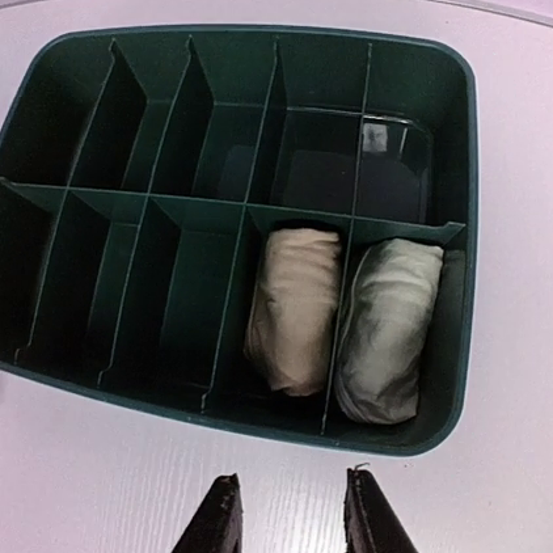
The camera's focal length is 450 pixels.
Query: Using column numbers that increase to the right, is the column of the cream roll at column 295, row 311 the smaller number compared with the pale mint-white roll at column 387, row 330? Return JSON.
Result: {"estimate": "yes"}
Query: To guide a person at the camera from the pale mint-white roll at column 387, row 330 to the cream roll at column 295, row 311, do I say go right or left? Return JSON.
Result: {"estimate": "left"}
